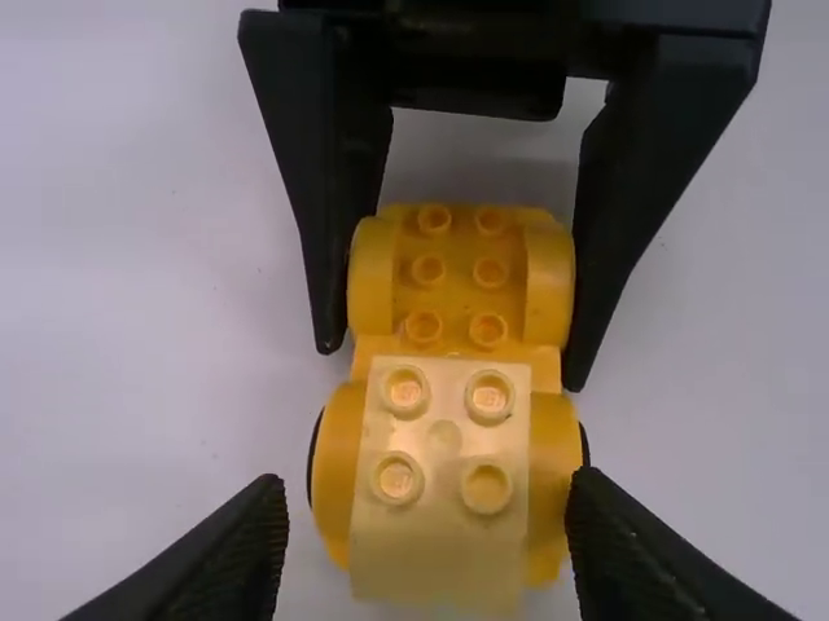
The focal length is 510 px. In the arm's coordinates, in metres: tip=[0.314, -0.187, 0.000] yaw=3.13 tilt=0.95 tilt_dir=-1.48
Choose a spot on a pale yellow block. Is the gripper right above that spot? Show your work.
Pale yellow block: pixel (442, 555)
Going straight down, the gripper lands at: (428, 498)
Gap right in the image ≈ 0.003 m
Gap up in the image ≈ -0.010 m
Image right, in the arm's axes = (cos(yaw), sin(yaw)) = (cos(3.13), sin(3.13)) = (-1.000, 0.012)
Image up, in the arm's axes = (-sin(yaw), cos(yaw)) = (-0.012, -1.000)
Move = gap right × image right + gap up × image up = 0.003 × (-1.000, 0.012) + (-0.010) × (-0.012, -1.000) = (-0.003, 0.010) m
New position = tip + move = (0.314, -0.187) + (-0.003, 0.010) = (0.311, -0.177) m
Length of the move = √((-0.003)² + 0.010²) = 0.010 m
Lined up (within 0.02 m)? 0.010 < 0.02, so yes
